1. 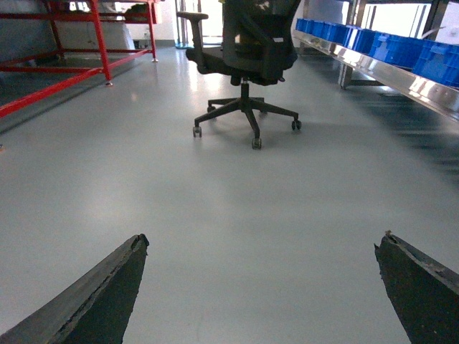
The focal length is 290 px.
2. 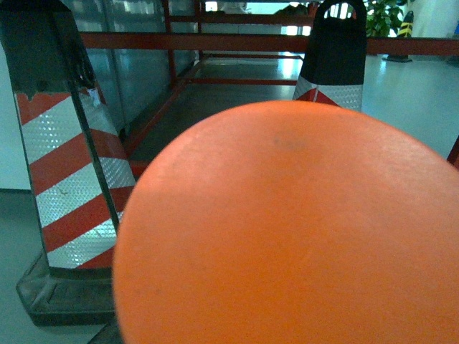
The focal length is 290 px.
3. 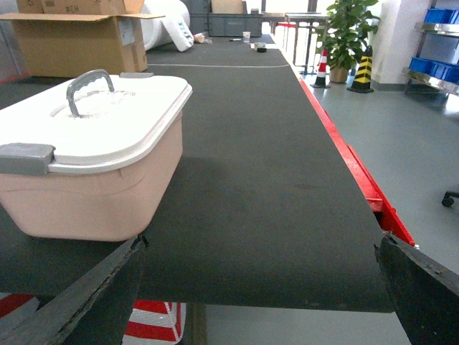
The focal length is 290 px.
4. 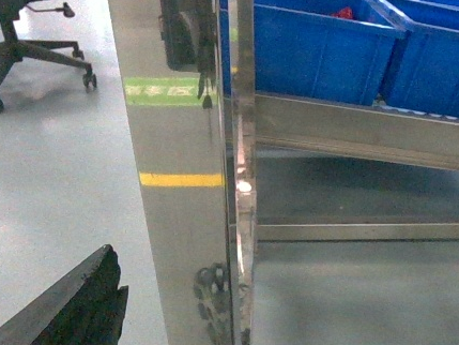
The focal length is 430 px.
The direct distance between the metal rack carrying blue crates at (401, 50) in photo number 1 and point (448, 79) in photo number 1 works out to 0.45 metres.
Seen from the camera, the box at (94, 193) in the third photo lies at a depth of 0.34 metres.
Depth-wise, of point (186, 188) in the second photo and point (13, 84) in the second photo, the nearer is point (186, 188) in the second photo.
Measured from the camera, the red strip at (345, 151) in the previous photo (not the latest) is 0.68 metres away.
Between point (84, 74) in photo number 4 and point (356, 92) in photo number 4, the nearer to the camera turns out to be point (356, 92) in photo number 4.
